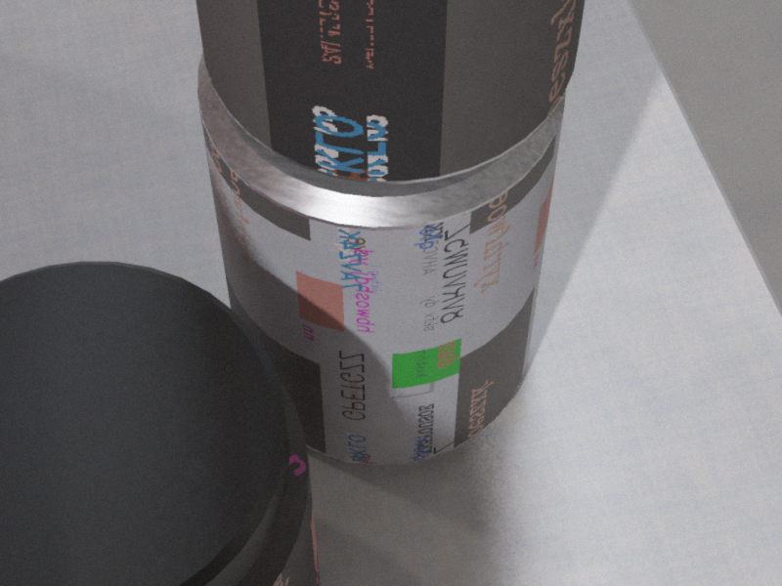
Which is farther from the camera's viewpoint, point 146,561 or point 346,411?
point 346,411

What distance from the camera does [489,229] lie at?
1.053 feet

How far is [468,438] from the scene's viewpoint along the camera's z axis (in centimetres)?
39.7

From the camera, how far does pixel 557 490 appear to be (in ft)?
1.299

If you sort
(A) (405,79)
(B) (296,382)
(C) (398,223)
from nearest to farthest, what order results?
(A) (405,79)
(C) (398,223)
(B) (296,382)

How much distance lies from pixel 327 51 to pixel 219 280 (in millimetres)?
162

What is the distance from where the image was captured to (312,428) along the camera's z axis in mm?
387

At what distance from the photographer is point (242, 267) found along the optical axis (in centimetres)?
34.7

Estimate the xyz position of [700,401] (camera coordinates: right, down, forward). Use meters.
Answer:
(0.077, 0.027, 0.409)

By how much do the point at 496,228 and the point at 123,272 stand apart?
0.240 ft

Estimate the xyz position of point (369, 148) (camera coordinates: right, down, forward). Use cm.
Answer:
(-0.4, -2.6, 29.5)

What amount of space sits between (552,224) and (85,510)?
187mm

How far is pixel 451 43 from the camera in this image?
0.894 ft

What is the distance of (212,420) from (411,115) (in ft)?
0.217

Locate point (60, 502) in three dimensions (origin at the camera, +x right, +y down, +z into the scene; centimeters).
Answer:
(-5.9, 3.7, 28.9)

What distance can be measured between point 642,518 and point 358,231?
12.4 centimetres

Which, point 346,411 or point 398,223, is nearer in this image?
point 398,223

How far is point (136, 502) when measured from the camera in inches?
11.39

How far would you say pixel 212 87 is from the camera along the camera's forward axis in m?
0.323

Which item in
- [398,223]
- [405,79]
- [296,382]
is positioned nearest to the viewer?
[405,79]

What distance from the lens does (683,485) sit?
1.302 feet

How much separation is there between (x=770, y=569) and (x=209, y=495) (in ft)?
0.515
